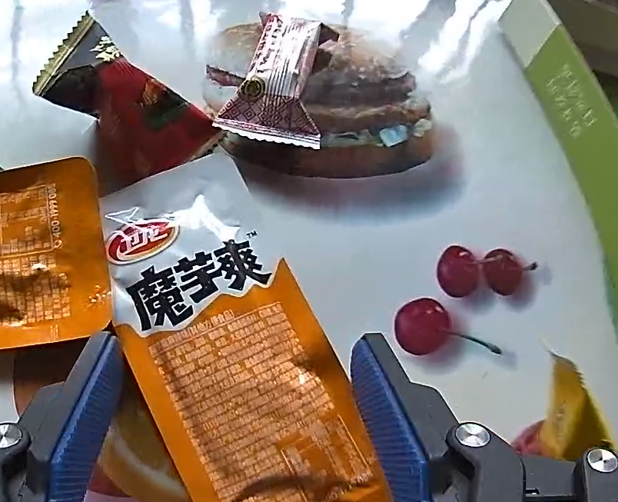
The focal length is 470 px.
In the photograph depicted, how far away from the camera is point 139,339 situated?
119mm

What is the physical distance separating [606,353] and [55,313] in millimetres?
202

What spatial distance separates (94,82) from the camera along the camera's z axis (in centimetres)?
12.6

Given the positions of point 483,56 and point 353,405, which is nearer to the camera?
point 353,405

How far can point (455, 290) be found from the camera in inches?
6.21

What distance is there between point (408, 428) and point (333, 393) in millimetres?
46

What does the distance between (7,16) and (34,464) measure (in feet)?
0.61

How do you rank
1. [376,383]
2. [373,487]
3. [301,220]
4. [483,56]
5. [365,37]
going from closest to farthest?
[376,383] < [373,487] < [301,220] < [365,37] < [483,56]

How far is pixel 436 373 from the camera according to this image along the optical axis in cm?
14.4

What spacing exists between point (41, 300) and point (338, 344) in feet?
0.28

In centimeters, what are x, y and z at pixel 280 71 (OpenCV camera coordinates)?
(-0.9, -6.1, 15.2)

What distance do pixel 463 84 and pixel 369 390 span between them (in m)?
0.16

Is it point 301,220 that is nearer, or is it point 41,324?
point 41,324

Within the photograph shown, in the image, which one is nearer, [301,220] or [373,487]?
[373,487]

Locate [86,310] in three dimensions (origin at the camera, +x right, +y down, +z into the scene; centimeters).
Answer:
(-5.9, 1.7, 11.6)

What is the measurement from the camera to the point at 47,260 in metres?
0.12

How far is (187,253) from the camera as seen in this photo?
134 mm

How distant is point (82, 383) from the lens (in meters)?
0.09

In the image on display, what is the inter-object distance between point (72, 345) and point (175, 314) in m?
0.03

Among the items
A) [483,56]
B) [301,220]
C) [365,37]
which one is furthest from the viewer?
[483,56]

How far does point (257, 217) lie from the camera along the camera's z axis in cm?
14.8

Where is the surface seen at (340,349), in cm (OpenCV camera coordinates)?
(1.0, 2.9, 13.9)

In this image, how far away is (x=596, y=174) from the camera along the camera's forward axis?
0.615 ft
